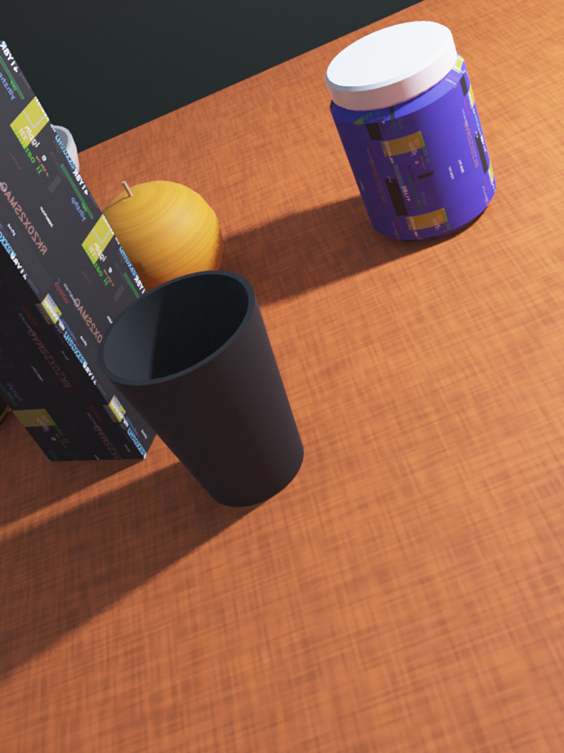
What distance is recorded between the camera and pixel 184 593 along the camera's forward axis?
1.429 ft

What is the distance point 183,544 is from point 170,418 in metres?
0.076

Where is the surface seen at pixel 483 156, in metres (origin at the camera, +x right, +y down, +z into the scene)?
(0.117, -0.128, 0.554)

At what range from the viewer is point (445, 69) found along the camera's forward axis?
0.513 m

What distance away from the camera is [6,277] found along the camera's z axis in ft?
1.454

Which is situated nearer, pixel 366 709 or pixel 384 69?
pixel 366 709

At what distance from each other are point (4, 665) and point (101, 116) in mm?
854

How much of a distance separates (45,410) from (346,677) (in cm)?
22.8

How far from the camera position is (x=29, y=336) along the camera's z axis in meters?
0.469

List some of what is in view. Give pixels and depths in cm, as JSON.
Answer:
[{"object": "jar", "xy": [411, 131], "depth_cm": 51.9}]

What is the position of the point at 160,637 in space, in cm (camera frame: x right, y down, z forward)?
(-5.4, 11.5, 42.2)

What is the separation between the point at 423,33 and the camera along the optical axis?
532mm

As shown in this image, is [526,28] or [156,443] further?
[526,28]

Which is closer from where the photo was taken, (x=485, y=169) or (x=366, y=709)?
(x=366, y=709)

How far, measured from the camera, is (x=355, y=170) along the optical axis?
0.559m

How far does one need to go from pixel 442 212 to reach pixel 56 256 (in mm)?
224

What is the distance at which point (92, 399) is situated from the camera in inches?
19.35

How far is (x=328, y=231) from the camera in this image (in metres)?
0.620
